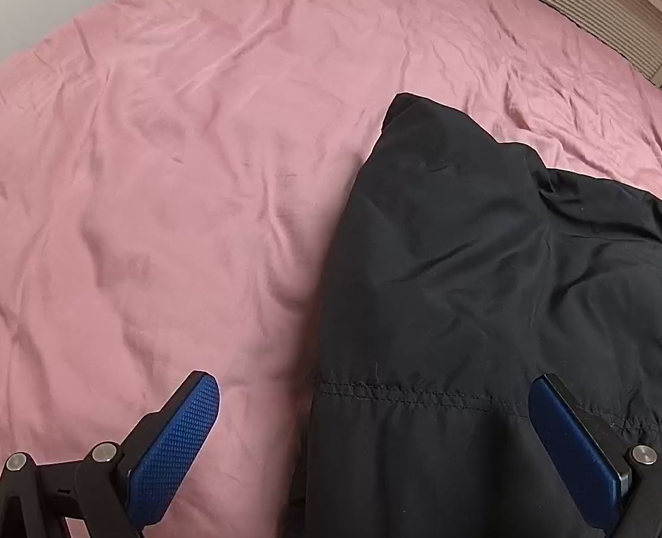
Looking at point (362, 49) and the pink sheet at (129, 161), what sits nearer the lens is the pink sheet at (129, 161).
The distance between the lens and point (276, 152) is 221 mm.
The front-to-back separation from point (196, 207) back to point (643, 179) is 162 mm.
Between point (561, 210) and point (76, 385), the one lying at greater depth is point (561, 210).
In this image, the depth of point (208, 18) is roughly 284 mm.
